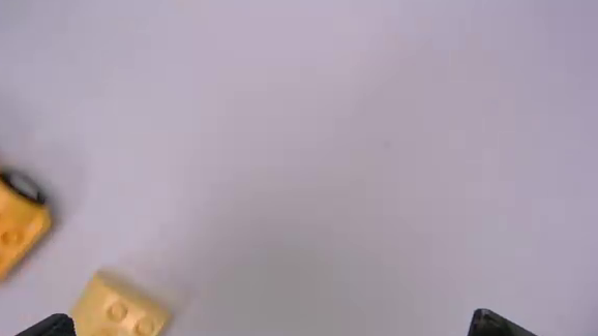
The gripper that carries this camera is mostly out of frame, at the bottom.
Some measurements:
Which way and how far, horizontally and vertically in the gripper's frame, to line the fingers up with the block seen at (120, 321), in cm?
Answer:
Move the gripper 7.5 centimeters left and 7.7 centimeters down.
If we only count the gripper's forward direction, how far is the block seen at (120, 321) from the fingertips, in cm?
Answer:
Around 8.3 centimeters to go.
